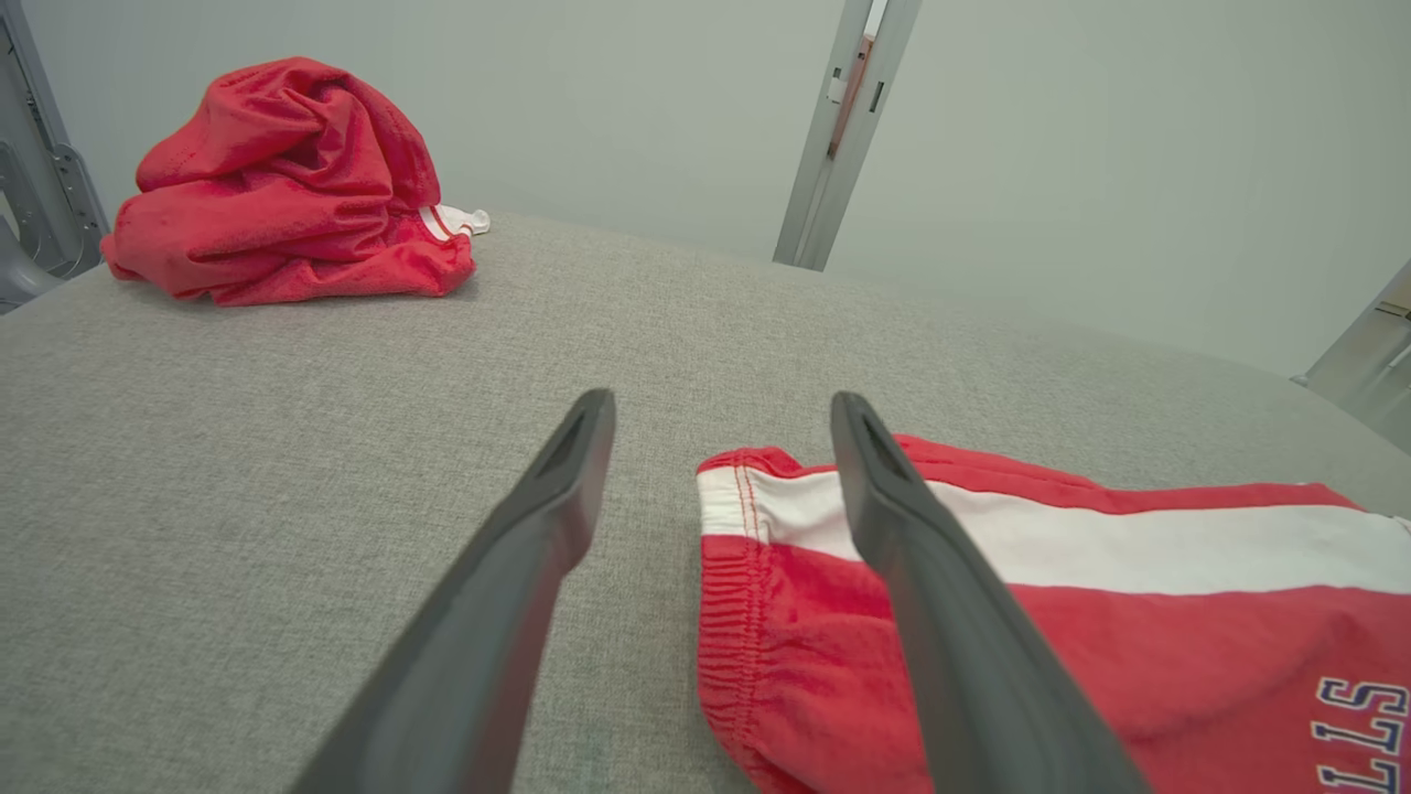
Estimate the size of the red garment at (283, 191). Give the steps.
Physical size ≈ 12.9 cm
Edge pixels: (277, 60), (289, 299)
Size in pixels = √((289 - 277)² + (299 - 60)²) = 239 px
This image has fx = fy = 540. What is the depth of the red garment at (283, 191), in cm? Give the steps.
Depth = focal length · physical size / size in pixels = 540 · 12.9 / 239 = 29.1 cm
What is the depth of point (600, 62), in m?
0.649
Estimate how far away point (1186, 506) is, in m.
0.213
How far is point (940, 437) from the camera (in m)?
0.292
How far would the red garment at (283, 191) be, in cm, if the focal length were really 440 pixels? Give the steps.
Depth = focal length · physical size / size in pixels = 440 · 12.9 / 239 = 23.7 cm
